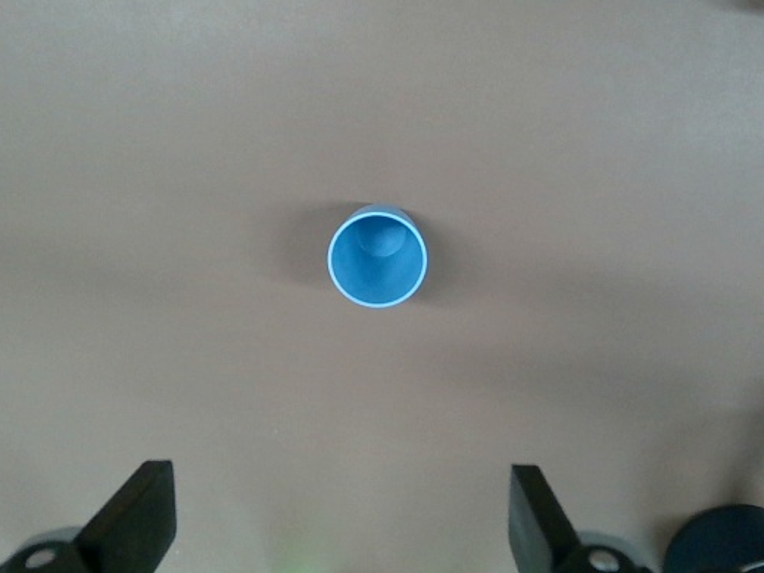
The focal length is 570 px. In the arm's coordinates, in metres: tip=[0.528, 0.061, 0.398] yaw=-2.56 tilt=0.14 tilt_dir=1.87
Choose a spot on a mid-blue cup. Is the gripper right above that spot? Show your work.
Mid-blue cup: at (377, 257)
Going straight down, the gripper lands at: (385, 230)
Offset right in the image ≈ -0.008 m
Offset up in the image ≈ -0.026 m
Image right, in the arm's axes = (cos(yaw), sin(yaw)) = (cos(-2.56), sin(-2.56)) = (-0.836, -0.549)
Image up, in the arm's axes = (-sin(yaw), cos(yaw)) = (0.549, -0.836)
Move = offset right × image right + offset up × image up = -0.008 × (-0.836, -0.549) + (-0.026) × (0.549, -0.836) = (-0.008, 0.026) m
New position = tip + move = (0.528, 0.061) + (-0.008, 0.026) = (0.520, 0.087) m
Length of the move = √((-0.008)² + 0.026²) = 0.027 m
Lined up (within 0.02 m)? 0.027 ≥ 0.02, so no
